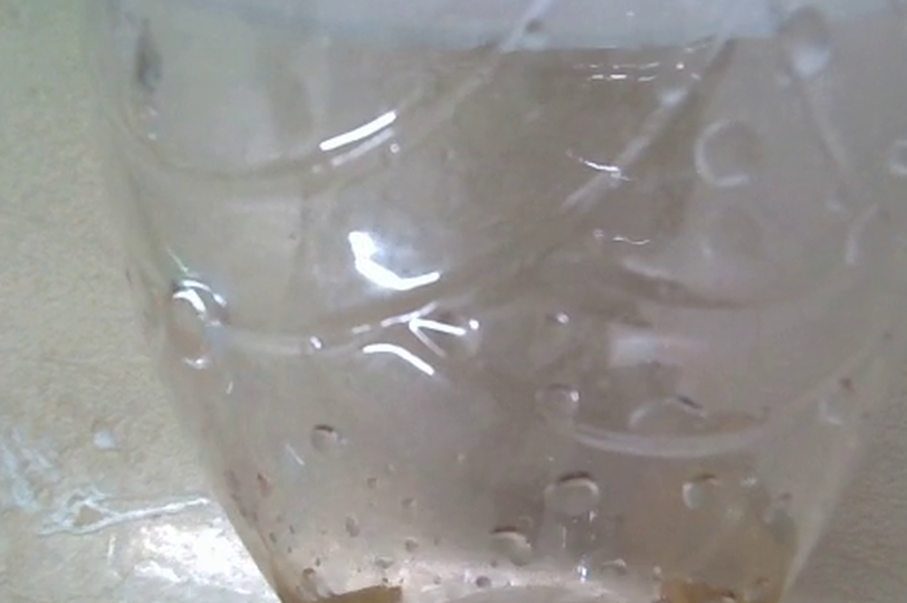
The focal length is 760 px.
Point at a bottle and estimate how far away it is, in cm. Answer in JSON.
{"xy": [531, 206], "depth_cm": 10.5}
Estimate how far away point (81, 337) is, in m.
0.124
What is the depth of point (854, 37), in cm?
10.4
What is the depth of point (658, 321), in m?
0.108
